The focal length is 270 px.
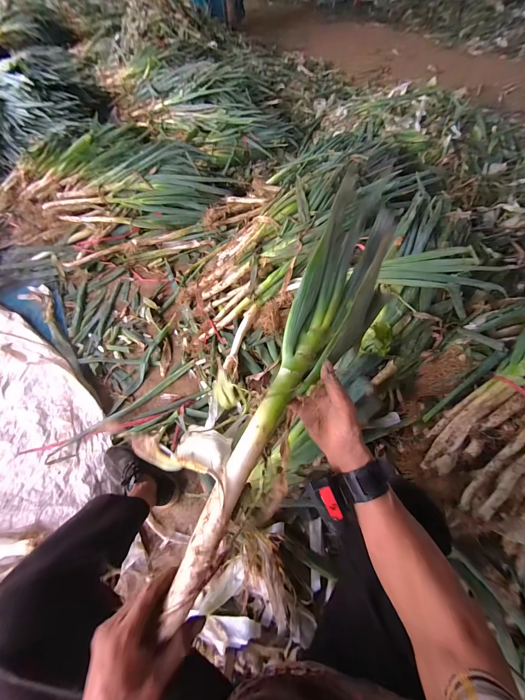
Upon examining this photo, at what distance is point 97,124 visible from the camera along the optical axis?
1829mm

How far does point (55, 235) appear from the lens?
1252 mm

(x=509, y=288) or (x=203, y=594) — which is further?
(x=509, y=288)

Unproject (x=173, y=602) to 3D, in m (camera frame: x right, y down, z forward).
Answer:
(-0.089, 0.252, 0.268)

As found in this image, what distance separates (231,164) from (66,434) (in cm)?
185.0

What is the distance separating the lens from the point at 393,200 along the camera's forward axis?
1.094 m

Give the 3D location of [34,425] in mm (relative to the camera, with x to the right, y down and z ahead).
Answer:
(-737, 243, 864)

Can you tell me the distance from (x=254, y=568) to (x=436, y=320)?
2.670ft

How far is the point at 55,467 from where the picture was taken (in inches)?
31.30

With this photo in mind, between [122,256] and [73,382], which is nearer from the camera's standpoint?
[73,382]

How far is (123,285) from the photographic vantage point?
125.7 centimetres

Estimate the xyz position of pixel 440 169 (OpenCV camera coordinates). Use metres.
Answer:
(0.946, -0.958, 1.423)

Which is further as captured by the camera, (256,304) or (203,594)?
(256,304)

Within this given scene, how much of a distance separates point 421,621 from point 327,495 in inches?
5.60

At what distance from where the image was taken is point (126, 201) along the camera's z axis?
1302mm

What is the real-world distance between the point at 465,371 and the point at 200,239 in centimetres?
123.1

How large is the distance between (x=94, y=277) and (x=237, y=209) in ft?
2.606

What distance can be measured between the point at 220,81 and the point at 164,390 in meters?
2.345

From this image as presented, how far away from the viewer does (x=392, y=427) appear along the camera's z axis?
2.667ft

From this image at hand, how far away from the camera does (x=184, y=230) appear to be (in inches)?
52.84

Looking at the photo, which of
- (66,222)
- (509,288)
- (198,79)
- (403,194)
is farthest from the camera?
(198,79)

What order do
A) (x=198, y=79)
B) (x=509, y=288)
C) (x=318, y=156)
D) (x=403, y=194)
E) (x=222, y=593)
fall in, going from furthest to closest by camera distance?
(x=198, y=79) → (x=318, y=156) → (x=403, y=194) → (x=509, y=288) → (x=222, y=593)

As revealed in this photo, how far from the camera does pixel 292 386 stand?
1.091 ft
